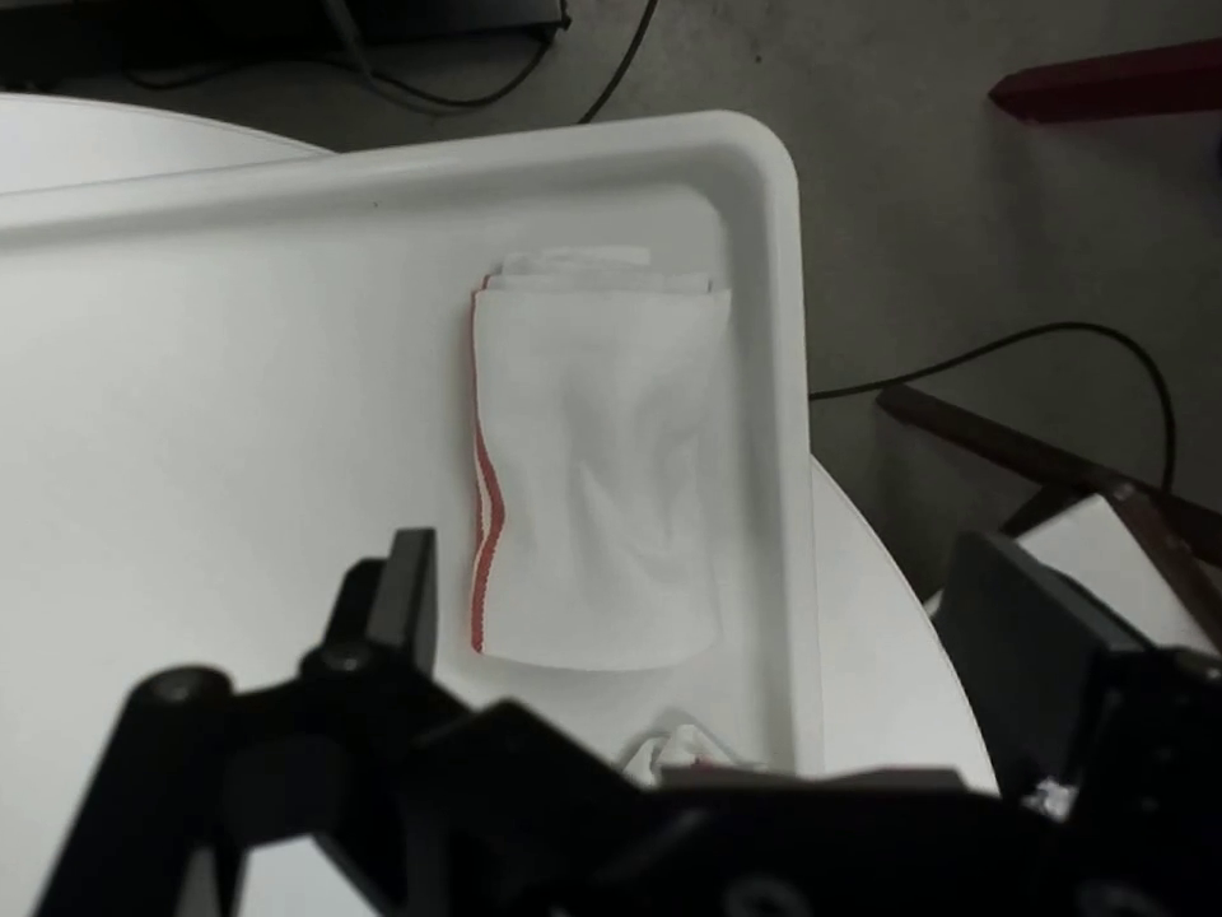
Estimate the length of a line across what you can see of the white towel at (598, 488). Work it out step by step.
Real size ≈ 16.4 cm
Edges: (597, 669), (601, 254)
Apparent size = √((601 − 597)² + (669 − 254)²) = 415 px
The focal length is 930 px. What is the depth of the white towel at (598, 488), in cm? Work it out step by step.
Distance from the camera = focal length × real size / apparent size = 930 × 16.4 / 415 = 36.8 cm
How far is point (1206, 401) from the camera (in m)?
1.346
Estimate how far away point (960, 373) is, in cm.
130.4
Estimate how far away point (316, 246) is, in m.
0.364
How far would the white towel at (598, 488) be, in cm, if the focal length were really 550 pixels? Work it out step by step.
Distance from the camera = focal length × real size / apparent size = 550 × 16.4 / 415 = 21.7 cm
